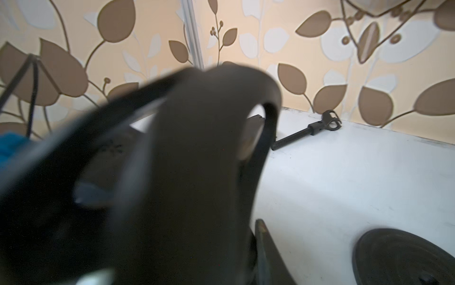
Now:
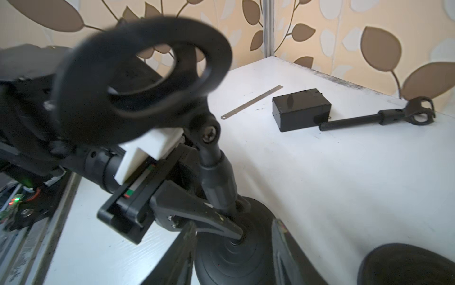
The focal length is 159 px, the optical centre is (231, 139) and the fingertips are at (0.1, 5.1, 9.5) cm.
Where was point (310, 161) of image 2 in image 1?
[277, 181]
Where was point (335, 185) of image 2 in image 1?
[304, 196]
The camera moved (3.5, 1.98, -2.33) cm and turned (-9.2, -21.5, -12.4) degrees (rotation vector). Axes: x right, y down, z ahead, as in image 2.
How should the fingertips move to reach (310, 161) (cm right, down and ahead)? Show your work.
In image 1: (277, 181)
Lens distortion: small
With the camera's turn undone = (277, 181) rotated by (9.2, 21.5, 12.4) degrees = (340, 177)
Disparity in x = 340 - 310 = 30 px
Pixels from centre = 340 - 231 = 109 px
Depth = (focal length × move right - pixels from centre × move ahead) / disparity = (159 × 3.5 - 109 × (-2.33)) / 30 = (556.5 - (-253.97)) / 30 = 810.47 / 30 = 27.0 cm
Right of the camera ≈ 13.5 cm
Down from the camera ≈ 3.5 cm
From the fingertips = (right, down, depth) - fingertips = (13.5, 3.5, 27.0) - (0.1, 5.1, 9.5) = (13.4, -1.6, 17.5) cm
Would the fingertips close on that exact spot? no
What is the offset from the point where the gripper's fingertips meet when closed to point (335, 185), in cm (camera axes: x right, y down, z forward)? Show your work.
In image 1: (304, 196)
Lens distortion: small
With the camera's turn undone = (304, 196) rotated by (9.2, 21.5, 12.4) degrees = (371, 204)
Disparity in x = 371 - 335 = 36 px
Pixels from centre = 371 - 231 = 140 px
Depth = (focal length × move right - pixels from centre × move ahead) / disparity = (159 × 3.5 - 140 × (-2.33)) / 36 = (556.5 - (-326.2)) / 36 = 882.7 / 36 = 24.5 cm
Right of the camera ≈ 16.1 cm
Down from the camera ≈ 6.5 cm
From the fingertips = (right, down, depth) - fingertips = (16.1, 6.5, 24.5) - (0.1, 5.1, 9.5) = (16.0, 1.4, 15.0) cm
Would the fingertips close on that exact spot? no
